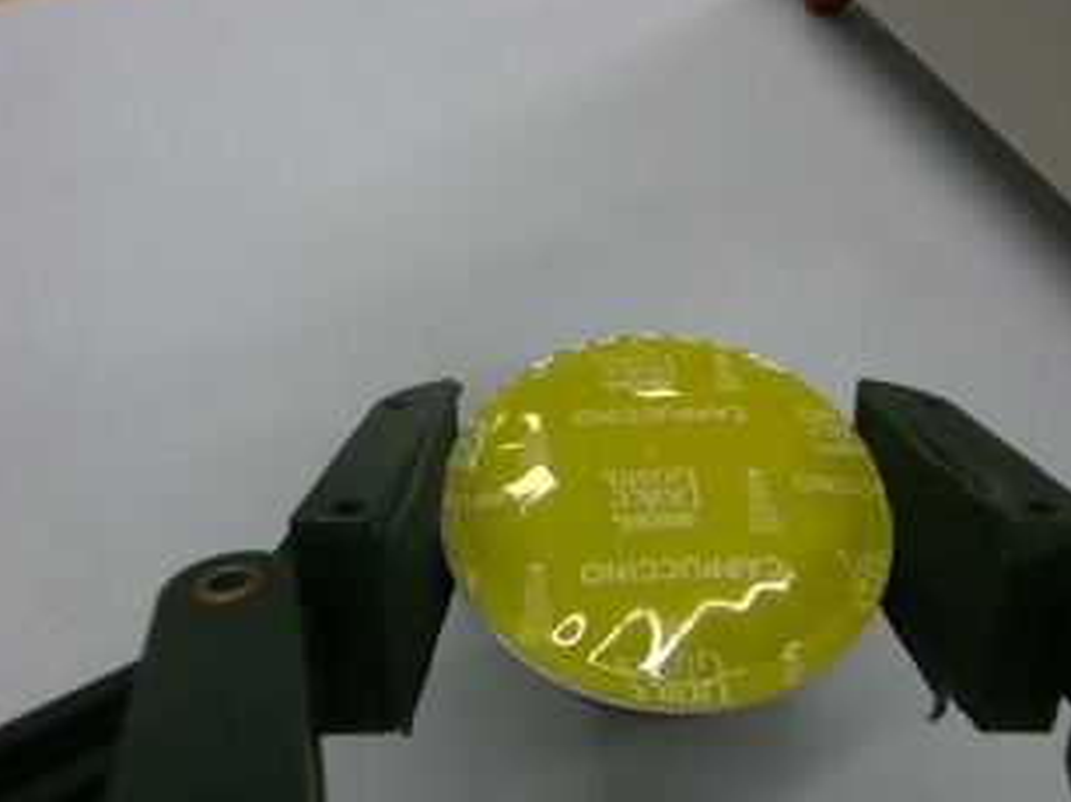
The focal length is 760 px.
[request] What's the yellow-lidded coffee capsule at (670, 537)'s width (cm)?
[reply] It measures about 5.1 cm.
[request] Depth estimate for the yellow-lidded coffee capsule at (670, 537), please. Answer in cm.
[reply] About 8.5 cm from the camera.
